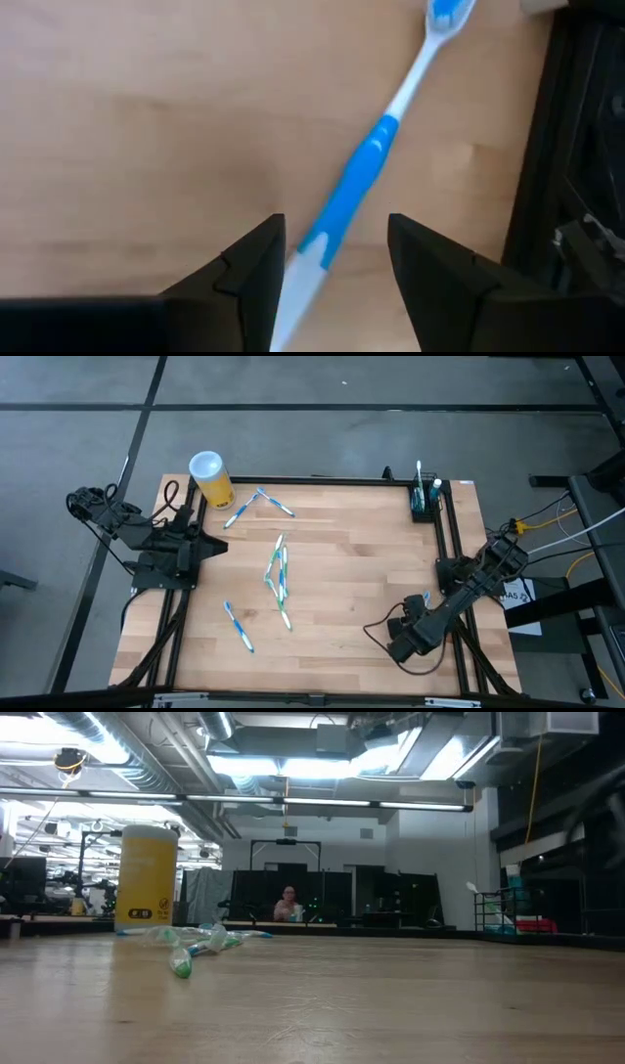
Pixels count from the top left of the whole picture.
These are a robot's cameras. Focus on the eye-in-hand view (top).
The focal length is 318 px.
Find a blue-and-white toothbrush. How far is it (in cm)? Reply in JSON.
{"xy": [362, 176], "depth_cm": 11.8}
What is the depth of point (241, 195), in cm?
11.1
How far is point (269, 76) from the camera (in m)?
0.11
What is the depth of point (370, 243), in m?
0.13
